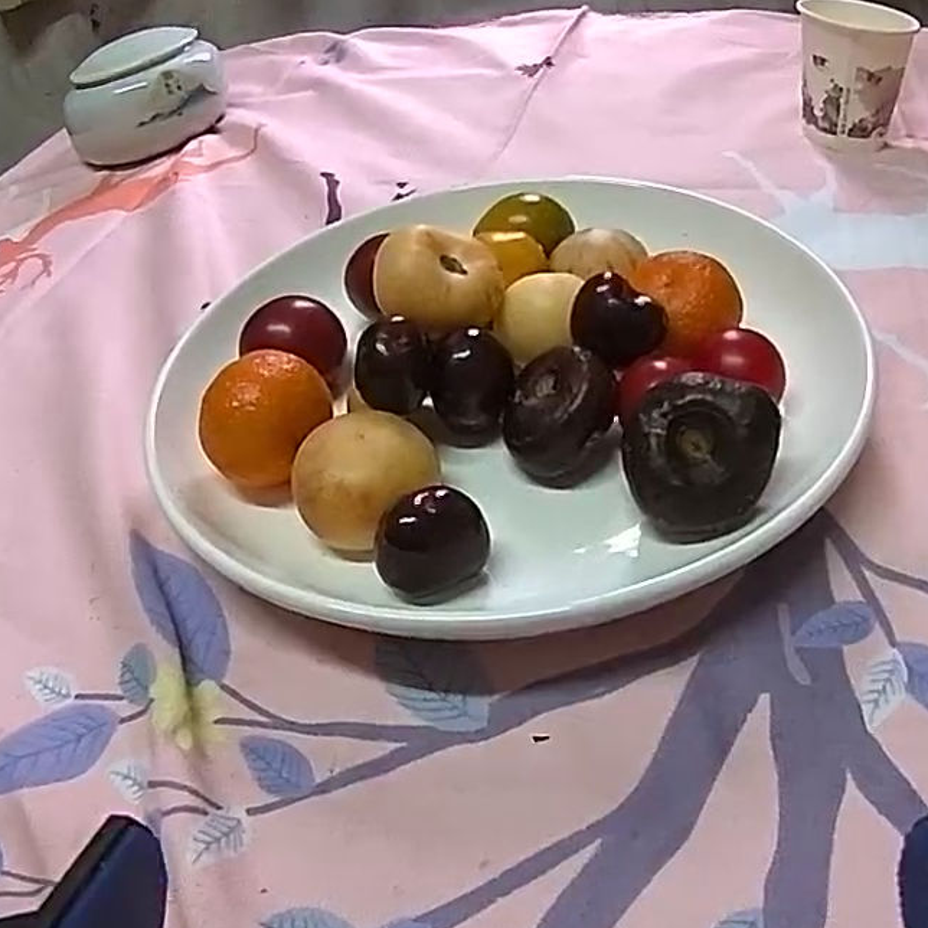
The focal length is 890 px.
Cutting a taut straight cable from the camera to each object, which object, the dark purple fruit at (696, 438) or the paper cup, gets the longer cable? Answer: The paper cup.
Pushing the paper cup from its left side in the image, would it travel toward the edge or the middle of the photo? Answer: The edge.
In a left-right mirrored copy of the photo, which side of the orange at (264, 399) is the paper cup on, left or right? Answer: Left.
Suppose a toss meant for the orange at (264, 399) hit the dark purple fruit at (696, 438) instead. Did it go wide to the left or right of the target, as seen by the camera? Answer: Right.
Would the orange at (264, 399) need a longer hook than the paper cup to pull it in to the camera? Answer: No.
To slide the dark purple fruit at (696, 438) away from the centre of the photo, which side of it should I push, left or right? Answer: Left.
